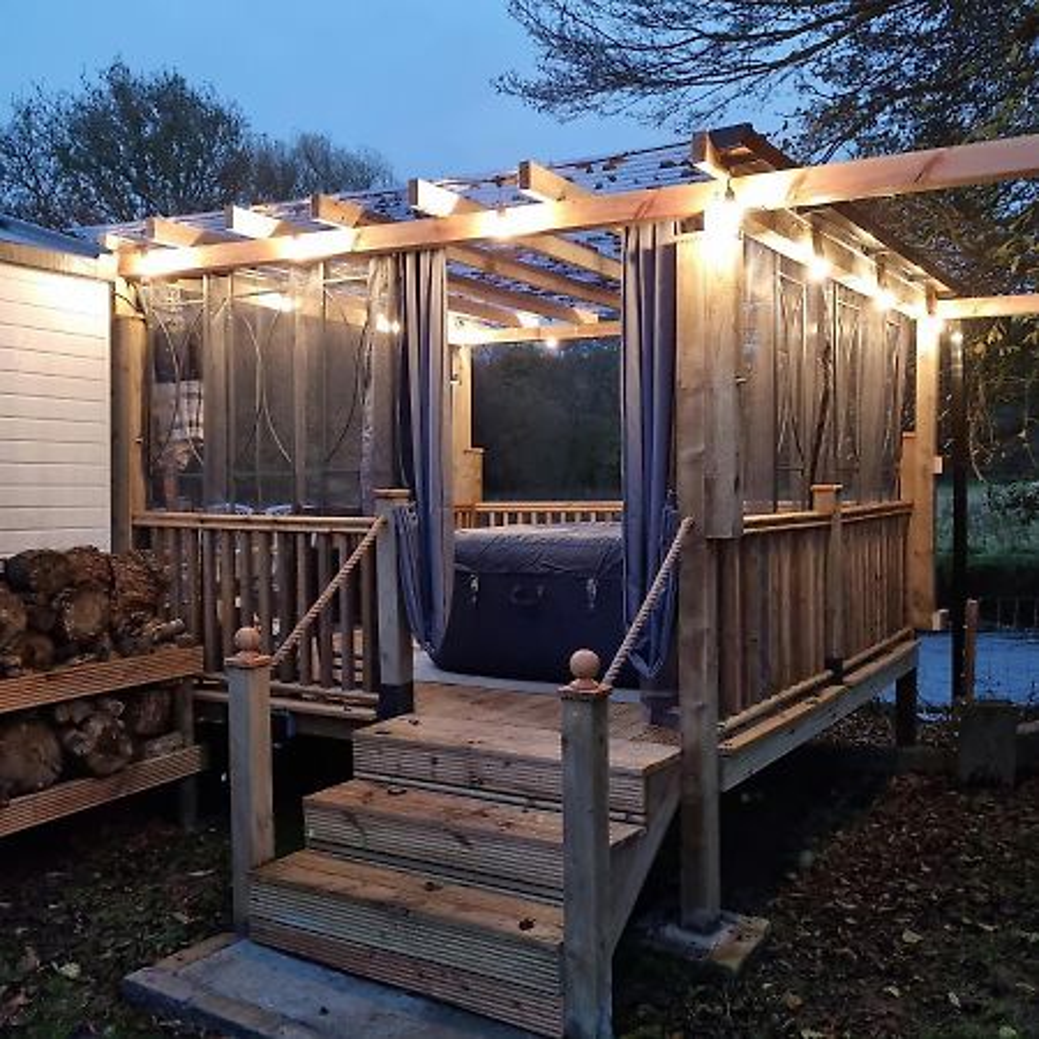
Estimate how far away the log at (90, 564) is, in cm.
500.0
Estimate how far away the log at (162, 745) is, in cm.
529.5
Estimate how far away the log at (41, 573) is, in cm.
475.4
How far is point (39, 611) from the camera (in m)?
4.730
